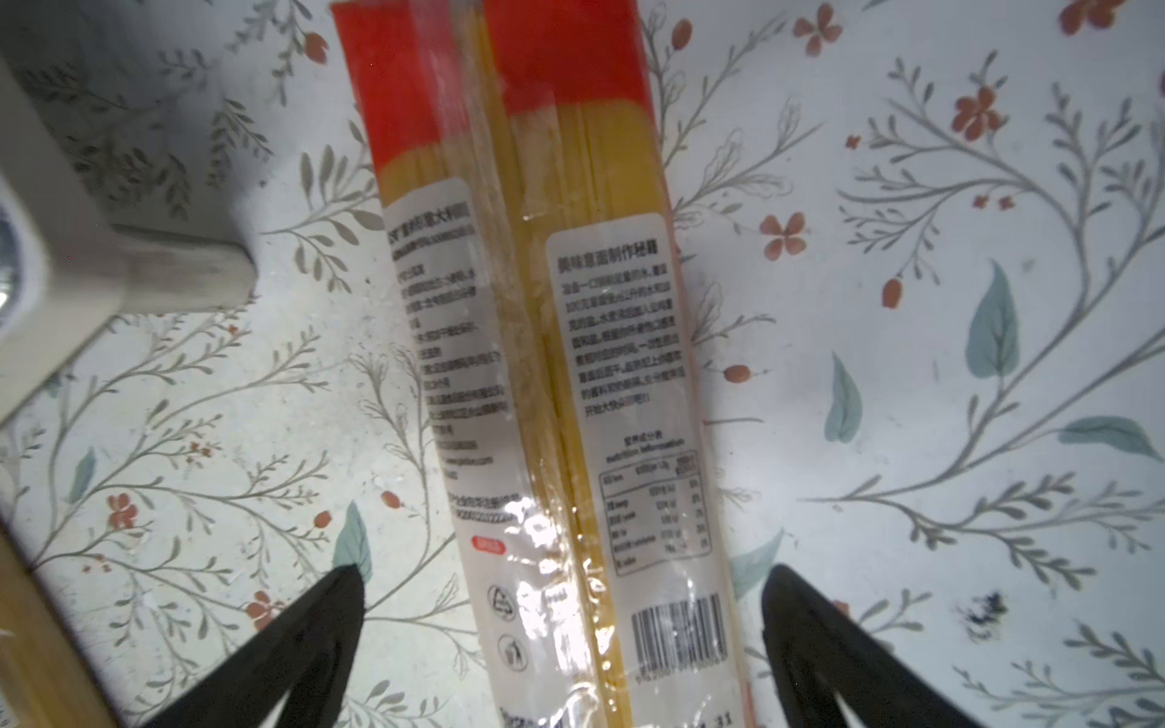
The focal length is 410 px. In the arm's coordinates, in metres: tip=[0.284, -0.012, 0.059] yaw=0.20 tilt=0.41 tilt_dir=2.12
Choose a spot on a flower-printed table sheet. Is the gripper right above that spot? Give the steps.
Flower-printed table sheet: pixel (916, 155)
Spot straight below the gripper: (567, 542)
Gap right in the image ≈ 0.099 m
Gap up in the image ≈ 0.102 m
Image right, in the arm's axes = (cos(yaw), sin(yaw)) = (cos(0.20), sin(0.20)) = (0.980, 0.199)
Image up, in the arm's axes = (-sin(yaw), cos(yaw)) = (-0.199, 0.980)
Move = gap right × image right + gap up × image up = 0.099 × (0.980, 0.199) + 0.102 × (-0.199, 0.980) = (0.077, 0.120) m
New position = tip + move = (0.284, -0.012) + (0.077, 0.120) = (0.361, 0.108) m
Length of the move = √(0.077² + 0.120²) = 0.143 m
Lined up (within 0.02 m)? 0.143 ≥ 0.02, so no
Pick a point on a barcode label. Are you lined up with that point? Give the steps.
Barcode label: pixel (677, 630)
Spot straight below the gripper: (567, 542)
Gap right in the image ≈ 0.032 m
Gap up in the image ≈ -0.026 m
Image right, in the arm's axes = (cos(yaw), sin(yaw)) = (cos(0.20), sin(0.20)) = (0.980, 0.199)
Image up, in the arm's axes = (-sin(yaw), cos(yaw)) = (-0.199, 0.980)
Move = gap right × image right + gap up × image up = 0.032 × (0.980, 0.199) + (-0.026) × (-0.199, 0.980) = (0.037, -0.019) m
New position = tip + move = (0.284, -0.012) + (0.037, -0.019) = (0.321, -0.031) m
Length of the move = √(0.037² + (-0.019)²) = 0.042 m
Lined up (within 0.02 m)? 0.042 ≥ 0.02, so no
